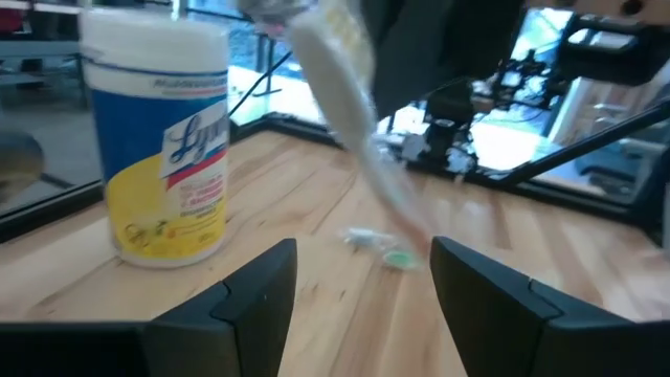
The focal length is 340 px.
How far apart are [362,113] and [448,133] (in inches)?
23.62

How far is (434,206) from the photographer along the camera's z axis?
0.529m

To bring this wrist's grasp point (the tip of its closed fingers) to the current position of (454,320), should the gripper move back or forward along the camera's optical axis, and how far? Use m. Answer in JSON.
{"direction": "back", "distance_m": 0.019}

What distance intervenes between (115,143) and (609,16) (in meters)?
0.304

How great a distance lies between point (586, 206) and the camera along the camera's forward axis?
59.4 cm

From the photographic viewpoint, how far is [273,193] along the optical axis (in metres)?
0.486

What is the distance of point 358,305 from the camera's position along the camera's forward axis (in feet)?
1.037

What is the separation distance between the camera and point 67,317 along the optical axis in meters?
0.256

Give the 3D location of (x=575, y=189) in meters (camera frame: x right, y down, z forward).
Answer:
(0.460, -0.005, 0.649)

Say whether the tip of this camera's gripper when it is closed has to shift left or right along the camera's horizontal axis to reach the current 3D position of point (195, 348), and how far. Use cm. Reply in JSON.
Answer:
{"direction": "left", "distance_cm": 2.8}

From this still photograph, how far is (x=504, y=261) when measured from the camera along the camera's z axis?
0.421 meters

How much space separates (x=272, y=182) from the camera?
51.7 centimetres

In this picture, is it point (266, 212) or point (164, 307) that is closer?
point (164, 307)

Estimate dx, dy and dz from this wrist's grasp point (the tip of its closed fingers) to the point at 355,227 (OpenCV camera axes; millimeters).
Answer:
(13, 27, 328)

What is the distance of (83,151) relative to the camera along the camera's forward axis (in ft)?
8.136

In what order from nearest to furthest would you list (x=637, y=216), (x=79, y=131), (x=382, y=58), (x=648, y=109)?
(x=382, y=58)
(x=648, y=109)
(x=637, y=216)
(x=79, y=131)

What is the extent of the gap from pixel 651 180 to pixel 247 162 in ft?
2.205

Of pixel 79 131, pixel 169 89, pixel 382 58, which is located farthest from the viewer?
pixel 79 131

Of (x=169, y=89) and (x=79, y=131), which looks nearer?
(x=169, y=89)

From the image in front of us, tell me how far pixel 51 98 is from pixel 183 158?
13.812 feet

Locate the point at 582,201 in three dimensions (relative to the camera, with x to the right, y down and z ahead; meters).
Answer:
(0.438, 0.018, 0.599)

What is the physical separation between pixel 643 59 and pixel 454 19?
7.3 cm

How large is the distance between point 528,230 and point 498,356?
503 millimetres

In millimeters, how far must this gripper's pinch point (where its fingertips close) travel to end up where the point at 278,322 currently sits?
38

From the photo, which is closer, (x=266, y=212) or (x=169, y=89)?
(x=169, y=89)

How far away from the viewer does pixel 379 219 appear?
18.40 inches

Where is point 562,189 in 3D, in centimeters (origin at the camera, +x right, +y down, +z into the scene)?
(42.9, -0.5, 63.9)
